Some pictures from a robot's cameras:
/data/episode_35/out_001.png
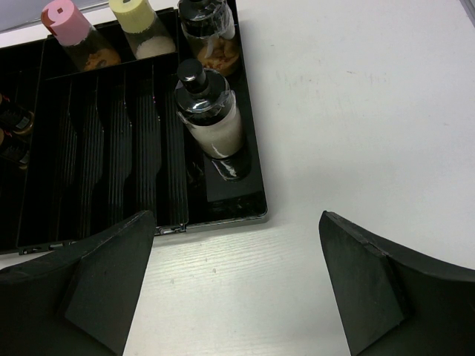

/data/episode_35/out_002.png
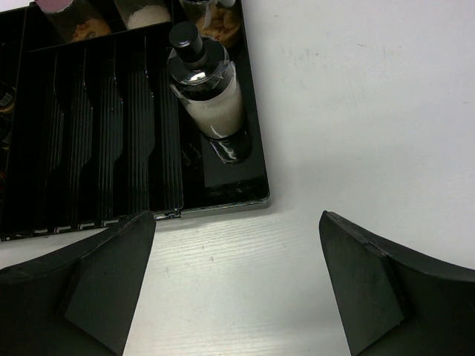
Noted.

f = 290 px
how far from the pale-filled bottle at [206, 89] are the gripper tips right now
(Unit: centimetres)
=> 15.3
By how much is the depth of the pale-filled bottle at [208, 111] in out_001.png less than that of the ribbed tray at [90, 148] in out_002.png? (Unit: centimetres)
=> 8.3
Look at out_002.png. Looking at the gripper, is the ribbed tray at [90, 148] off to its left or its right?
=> left
